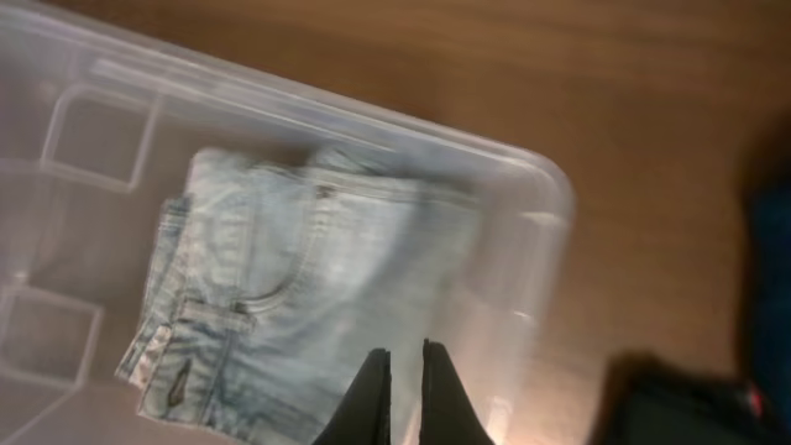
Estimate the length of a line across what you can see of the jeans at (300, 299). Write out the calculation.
Physical size ≈ 22.1 cm
Opposite edges: (152, 257), (427, 335)
Size in pixels = √((427 − 152)² + (335 − 257)²) = 286 px
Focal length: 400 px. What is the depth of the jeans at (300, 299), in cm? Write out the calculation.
Distance = focal length × physical size / size in pixels = 400 × 22.1 / 286 = 30.9 cm
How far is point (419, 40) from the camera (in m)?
0.354
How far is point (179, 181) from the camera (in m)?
0.338
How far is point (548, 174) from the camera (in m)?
0.360
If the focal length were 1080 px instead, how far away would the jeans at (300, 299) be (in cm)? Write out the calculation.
Distance = focal length × physical size / size in pixels = 1080 × 22.1 / 286 = 83.5 cm
